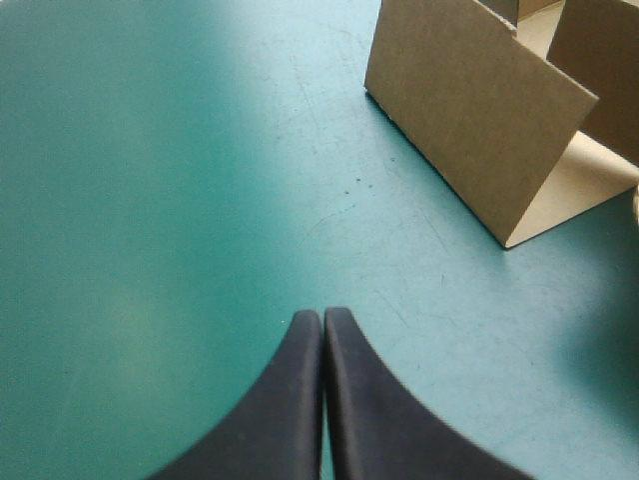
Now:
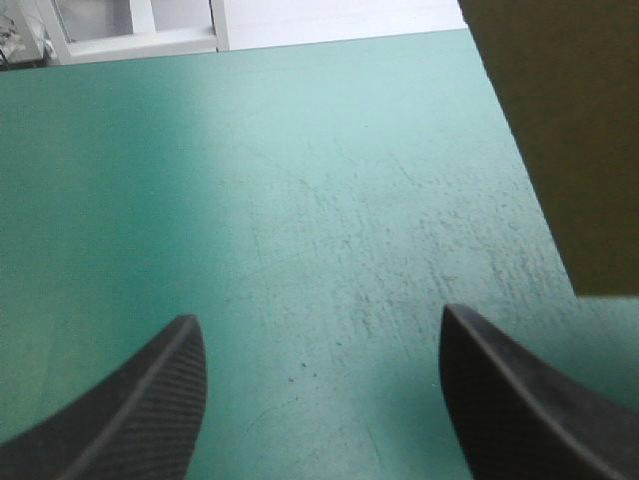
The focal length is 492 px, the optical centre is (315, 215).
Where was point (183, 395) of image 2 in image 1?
on the gripper
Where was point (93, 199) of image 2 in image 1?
[144, 73]
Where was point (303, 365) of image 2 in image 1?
[357, 180]
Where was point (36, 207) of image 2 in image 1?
[93, 85]
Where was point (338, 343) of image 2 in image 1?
[392, 158]
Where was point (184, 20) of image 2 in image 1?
out of view
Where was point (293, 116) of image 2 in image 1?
out of view
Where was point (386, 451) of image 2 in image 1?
[449, 238]
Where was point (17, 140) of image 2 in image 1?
[71, 37]
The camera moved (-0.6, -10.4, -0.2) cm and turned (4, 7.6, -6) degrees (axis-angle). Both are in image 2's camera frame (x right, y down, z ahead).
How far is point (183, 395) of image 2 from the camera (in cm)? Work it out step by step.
In image 1: it moves with the camera, so can't triangulate
Estimated depth ≈ 10.1 cm
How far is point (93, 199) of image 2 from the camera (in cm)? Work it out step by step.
In image 1: (144, 73)
Lens distortion: small
With the camera's turn undone = (144, 73) rotated by (-4, -7.6, 6) degrees = (86, 82)
Shift in y = 82 - 199 = -117 px
Pixels from centre = 82 - 215 = -133 px
Depth = (focal length · move down - pixels from centre · move ahead) / shift = (492 · (-10.4) - (-133) · (-0.2)) / (-117) = (-5116.8 - 26.6) / (-117) = -5143.4 / (-117) = 44.0 cm
